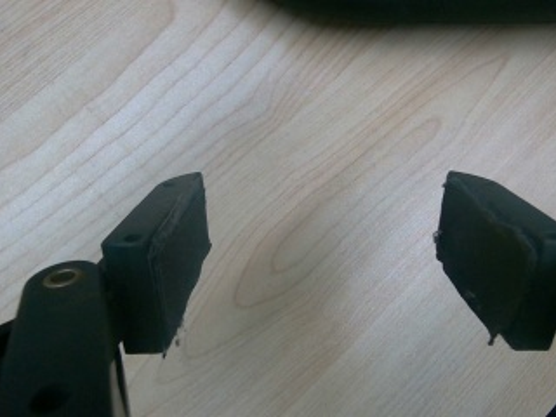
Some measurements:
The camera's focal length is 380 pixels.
please estimate depth for point (x=301, y=101)
Answer:
17.6cm
please estimate depth for point (x=452, y=212)
Answer:
9.8cm
please estimate depth for point (x=202, y=68)
Answer:
17.8cm
please estimate depth for point (x=374, y=228)
Answer:
16.9cm
please estimate depth for point (x=190, y=77)
Answer:
17.7cm
please estimate depth for point (x=494, y=47)
Answer:
18.0cm
Using depth, how far is point (x=452, y=212) from point (x=190, y=77)?
Answer:
13.3cm
